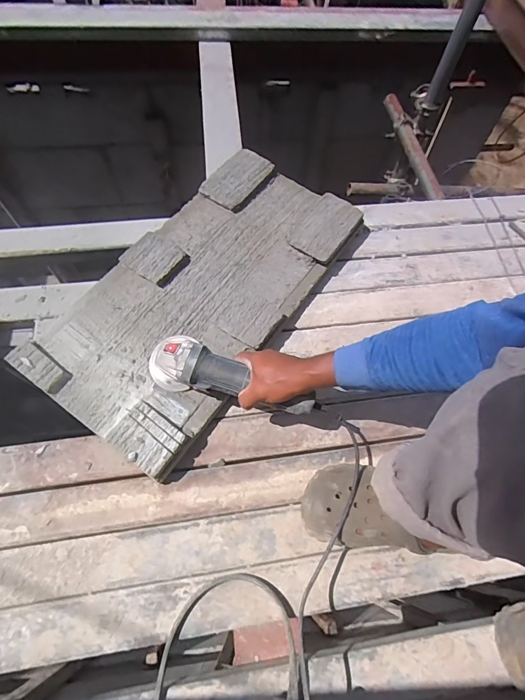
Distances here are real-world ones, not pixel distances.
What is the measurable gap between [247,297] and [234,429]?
0.254 meters

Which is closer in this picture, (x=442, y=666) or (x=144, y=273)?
(x=442, y=666)

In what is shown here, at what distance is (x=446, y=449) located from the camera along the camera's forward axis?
29.5 cm

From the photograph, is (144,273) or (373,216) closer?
(144,273)

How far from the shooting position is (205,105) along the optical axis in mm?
1116

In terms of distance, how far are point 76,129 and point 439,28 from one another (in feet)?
5.088

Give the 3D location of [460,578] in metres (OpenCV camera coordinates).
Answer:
(0.313, 0.360, 0.611)

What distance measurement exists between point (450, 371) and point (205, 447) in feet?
1.370

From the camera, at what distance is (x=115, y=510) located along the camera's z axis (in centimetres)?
63.6

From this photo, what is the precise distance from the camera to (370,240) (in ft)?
2.945

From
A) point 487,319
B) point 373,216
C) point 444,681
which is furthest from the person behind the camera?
point 373,216

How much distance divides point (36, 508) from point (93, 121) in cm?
173.2

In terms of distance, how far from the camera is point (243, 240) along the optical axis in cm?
84.5

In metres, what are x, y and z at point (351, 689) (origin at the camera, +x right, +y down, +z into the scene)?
(0.124, 0.473, 0.546)

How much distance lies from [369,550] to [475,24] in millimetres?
1733

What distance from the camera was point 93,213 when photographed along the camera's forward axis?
2088mm

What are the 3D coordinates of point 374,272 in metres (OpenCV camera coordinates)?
(0.252, -0.174, 0.859)

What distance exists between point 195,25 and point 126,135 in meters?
0.589

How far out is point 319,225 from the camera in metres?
0.841

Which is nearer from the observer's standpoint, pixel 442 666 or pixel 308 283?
pixel 442 666

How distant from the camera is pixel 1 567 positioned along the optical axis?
1.955 ft

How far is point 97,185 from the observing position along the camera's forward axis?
1.987 meters

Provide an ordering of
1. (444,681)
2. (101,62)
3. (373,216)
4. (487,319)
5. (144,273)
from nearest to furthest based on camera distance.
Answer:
(487,319) → (444,681) → (144,273) → (373,216) → (101,62)
